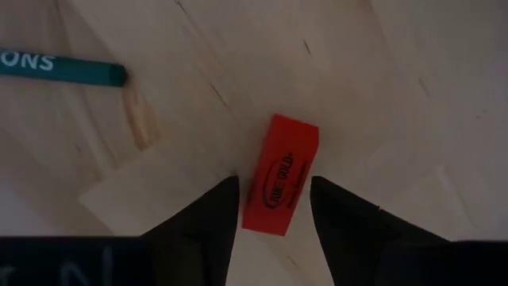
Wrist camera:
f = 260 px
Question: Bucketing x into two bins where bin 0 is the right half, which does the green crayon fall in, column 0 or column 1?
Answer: column 1

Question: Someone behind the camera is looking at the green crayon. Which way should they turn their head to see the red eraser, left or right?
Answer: right

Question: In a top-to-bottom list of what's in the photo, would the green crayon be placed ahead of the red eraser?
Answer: yes

